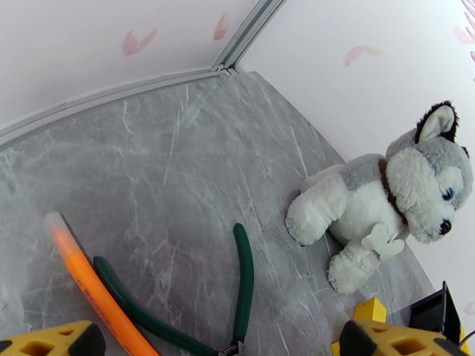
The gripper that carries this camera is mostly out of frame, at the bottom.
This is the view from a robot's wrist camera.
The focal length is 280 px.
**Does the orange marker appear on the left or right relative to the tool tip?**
Easy: left.

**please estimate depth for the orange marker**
Approximately 15.7 centimetres.

